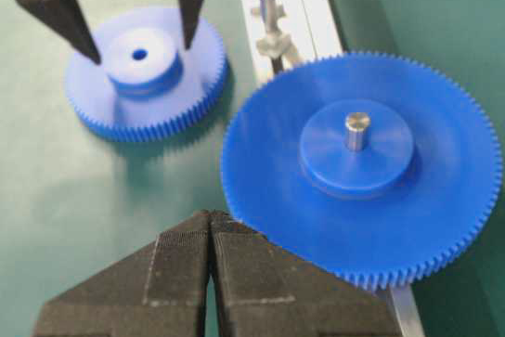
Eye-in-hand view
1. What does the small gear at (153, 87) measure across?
It's about 11.6 centimeters across.
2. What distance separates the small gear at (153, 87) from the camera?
Close to 41.9 centimeters.
